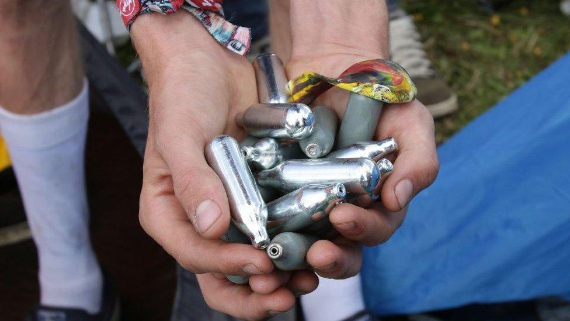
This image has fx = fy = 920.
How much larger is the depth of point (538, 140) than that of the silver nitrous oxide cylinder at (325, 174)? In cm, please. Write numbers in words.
seventeen centimetres
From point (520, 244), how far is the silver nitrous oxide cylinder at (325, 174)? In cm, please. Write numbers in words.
twenty centimetres
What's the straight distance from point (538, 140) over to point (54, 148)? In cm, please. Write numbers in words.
thirty-one centimetres
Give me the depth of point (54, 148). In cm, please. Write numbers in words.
fifty-nine centimetres
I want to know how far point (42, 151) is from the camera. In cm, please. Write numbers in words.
fifty-eight centimetres
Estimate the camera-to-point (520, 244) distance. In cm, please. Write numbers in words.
fifty-eight centimetres
